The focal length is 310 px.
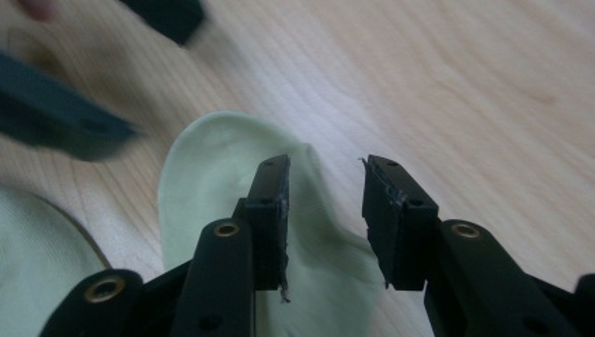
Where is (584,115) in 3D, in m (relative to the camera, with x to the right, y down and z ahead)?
(0.160, -0.029, 0.168)

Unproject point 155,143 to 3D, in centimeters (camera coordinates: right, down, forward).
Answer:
(-6.9, -1.2, 14.8)

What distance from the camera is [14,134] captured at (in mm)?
79

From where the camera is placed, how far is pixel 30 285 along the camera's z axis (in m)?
0.119

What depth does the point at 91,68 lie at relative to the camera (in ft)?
0.532

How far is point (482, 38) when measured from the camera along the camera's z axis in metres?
0.185

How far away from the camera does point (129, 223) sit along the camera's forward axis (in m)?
0.134

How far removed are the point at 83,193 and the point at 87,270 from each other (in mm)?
37

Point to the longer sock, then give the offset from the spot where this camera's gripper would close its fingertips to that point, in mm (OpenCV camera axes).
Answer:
(35, 267), offset (-113, 33, 8)

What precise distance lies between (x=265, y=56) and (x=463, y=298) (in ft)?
0.499

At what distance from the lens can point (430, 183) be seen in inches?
5.85

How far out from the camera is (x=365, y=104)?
16.3cm

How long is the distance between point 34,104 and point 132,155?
7.8cm

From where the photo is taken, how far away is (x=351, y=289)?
0.129 metres

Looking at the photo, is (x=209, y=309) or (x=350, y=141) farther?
(x=350, y=141)

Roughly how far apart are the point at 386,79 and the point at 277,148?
0.257ft

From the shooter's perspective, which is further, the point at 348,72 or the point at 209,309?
the point at 348,72

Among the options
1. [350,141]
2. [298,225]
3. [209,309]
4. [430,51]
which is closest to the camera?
[209,309]
